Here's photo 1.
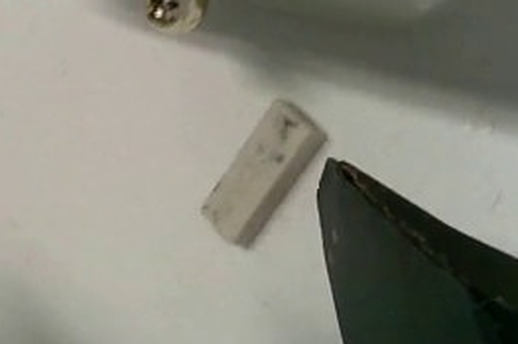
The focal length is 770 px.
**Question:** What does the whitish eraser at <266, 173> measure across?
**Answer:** 2.3 cm

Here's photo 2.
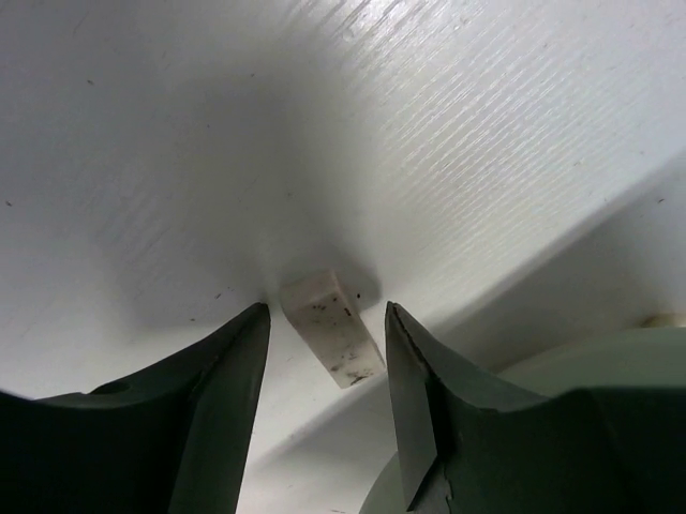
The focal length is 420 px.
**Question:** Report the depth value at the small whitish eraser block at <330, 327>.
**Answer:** 14.6 cm

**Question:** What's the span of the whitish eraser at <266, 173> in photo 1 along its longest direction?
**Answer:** 5.6 cm

